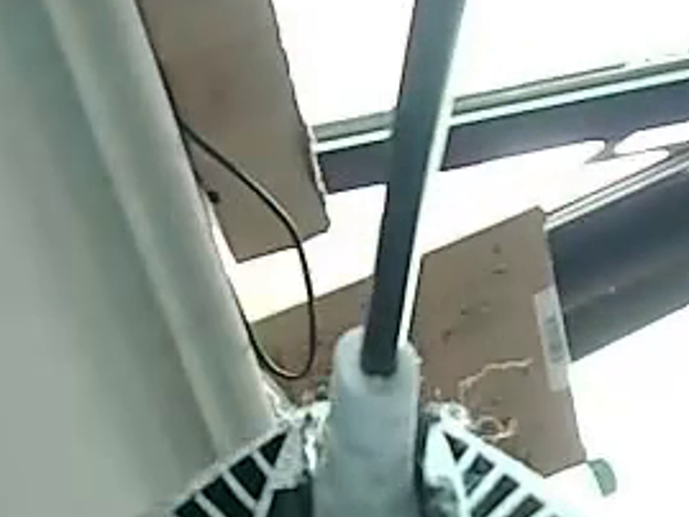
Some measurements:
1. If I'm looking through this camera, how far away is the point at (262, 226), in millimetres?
around 593 millimetres
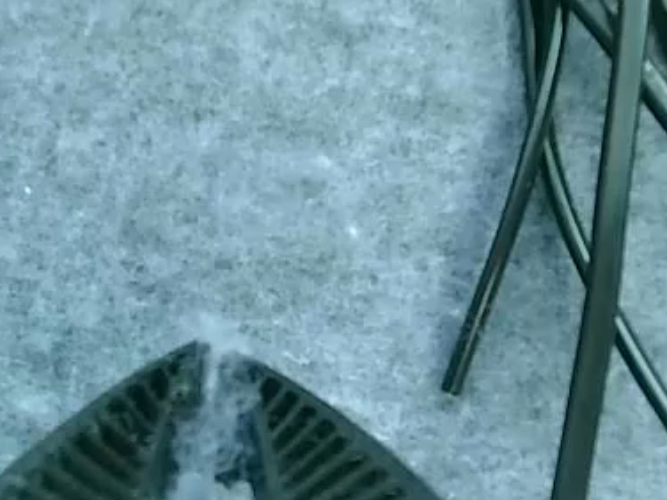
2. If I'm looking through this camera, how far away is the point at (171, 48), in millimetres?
around 152 millimetres
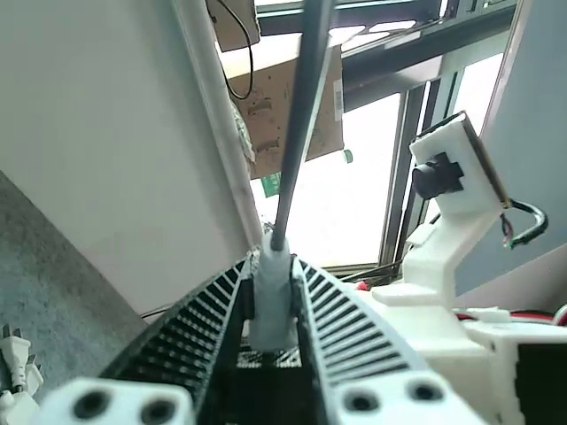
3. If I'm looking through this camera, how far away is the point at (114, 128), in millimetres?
around 471 millimetres
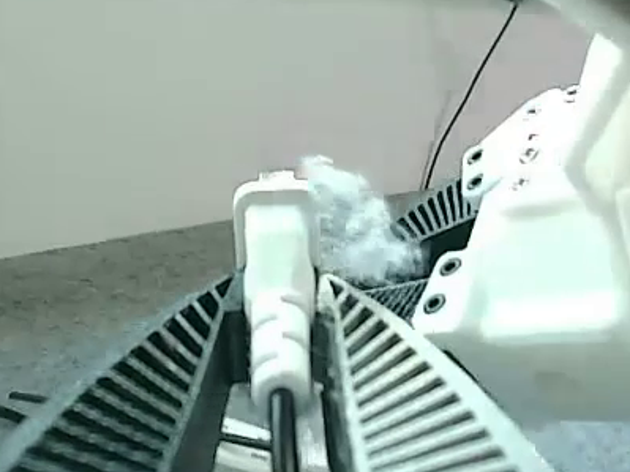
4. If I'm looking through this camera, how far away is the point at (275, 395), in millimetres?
around 114 millimetres
